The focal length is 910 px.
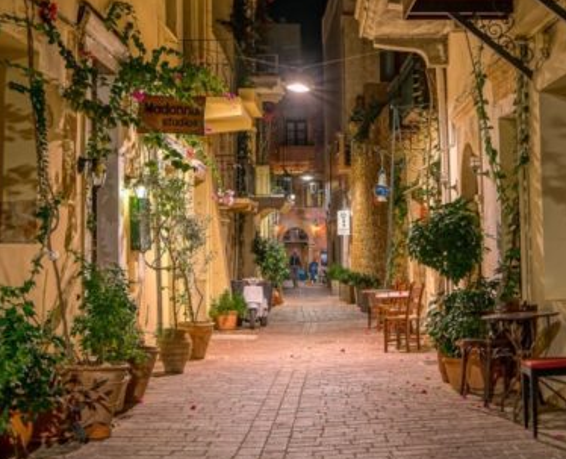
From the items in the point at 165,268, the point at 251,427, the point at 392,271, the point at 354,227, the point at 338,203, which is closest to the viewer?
the point at 251,427

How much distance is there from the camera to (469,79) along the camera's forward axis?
12037 mm

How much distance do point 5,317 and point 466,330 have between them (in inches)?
208

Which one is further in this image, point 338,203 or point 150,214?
point 338,203

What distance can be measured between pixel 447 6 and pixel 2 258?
5.20 m

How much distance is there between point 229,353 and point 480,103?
6.20 metres

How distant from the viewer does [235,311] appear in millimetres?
19435

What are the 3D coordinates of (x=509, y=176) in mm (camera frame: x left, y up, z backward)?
(-2628, 617, -10513)

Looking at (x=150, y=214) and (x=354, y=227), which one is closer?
(x=150, y=214)

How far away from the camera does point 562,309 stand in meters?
8.65

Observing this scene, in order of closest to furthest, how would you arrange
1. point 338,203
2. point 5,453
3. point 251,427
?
point 5,453 → point 251,427 → point 338,203

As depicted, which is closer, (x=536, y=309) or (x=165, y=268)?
(x=536, y=309)

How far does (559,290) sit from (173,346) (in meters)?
5.16

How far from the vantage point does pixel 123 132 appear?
11.4 meters

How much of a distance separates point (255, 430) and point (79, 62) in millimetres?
4098

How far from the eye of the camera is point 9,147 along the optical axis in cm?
812

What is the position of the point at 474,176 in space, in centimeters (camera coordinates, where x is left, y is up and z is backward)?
(-261, 72, -1234)

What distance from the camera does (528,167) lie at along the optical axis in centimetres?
943

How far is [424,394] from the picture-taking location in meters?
9.65

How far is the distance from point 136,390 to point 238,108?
6176mm

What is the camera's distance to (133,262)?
40.2 feet

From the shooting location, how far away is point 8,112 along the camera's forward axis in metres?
8.11

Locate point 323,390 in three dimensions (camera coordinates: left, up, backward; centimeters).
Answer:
(-45, -177, -1027)
